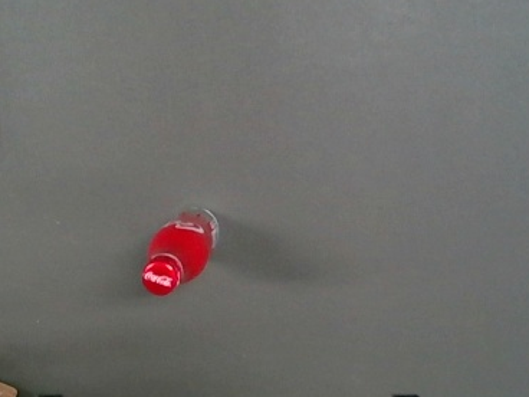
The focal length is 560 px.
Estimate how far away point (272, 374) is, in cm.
62.1
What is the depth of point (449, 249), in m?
0.597
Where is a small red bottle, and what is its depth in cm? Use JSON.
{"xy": [181, 248], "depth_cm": 45.4}
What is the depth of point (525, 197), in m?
0.587
